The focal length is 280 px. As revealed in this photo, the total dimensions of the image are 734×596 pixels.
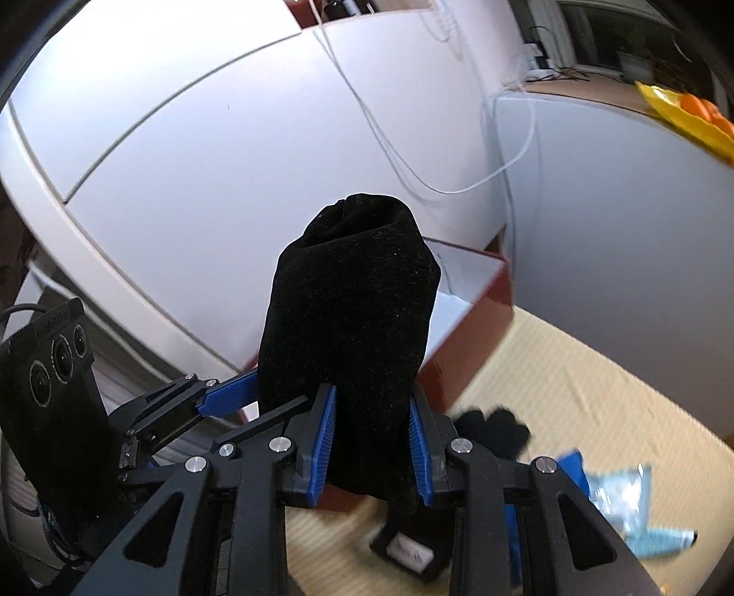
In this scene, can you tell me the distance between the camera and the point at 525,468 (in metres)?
0.065

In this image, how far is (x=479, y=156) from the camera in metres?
0.436

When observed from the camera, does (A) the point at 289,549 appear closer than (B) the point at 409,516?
No

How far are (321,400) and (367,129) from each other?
32.5 centimetres

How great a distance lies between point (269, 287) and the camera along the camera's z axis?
1.025 ft

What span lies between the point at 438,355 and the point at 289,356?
13.3 cm

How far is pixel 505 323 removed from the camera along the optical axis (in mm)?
304

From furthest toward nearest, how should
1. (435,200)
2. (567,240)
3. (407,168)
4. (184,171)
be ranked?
(567,240) > (435,200) > (407,168) > (184,171)

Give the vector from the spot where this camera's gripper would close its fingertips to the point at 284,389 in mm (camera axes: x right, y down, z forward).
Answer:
(-44, 0, 6)

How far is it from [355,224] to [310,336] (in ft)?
0.193

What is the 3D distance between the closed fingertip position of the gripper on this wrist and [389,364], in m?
0.034

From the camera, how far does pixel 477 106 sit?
1.238ft

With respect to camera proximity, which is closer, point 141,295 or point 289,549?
point 141,295

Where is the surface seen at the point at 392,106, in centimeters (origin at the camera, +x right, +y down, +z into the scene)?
(3.0, -27.7, 29.4)

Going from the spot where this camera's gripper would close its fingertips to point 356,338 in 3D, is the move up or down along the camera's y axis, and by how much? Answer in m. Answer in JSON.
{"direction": "up", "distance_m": 0.028}

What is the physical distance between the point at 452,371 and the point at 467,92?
1.501 feet

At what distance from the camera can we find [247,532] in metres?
0.043

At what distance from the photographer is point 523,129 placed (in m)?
0.377

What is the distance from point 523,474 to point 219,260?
0.984ft

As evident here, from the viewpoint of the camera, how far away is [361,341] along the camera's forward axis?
0.111 m

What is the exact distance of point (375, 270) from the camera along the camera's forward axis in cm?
11.2

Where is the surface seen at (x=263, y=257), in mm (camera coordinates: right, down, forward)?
(-116, -66, 293)

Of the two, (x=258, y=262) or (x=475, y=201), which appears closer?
(x=258, y=262)

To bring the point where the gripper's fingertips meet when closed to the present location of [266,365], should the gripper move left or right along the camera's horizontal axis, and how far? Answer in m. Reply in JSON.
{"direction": "left", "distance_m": 0.056}

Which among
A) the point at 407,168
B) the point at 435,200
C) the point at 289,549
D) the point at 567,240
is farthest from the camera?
the point at 567,240

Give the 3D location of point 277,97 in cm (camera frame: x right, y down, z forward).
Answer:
(-9.4, -22.6, 21.4)

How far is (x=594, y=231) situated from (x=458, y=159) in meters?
0.308
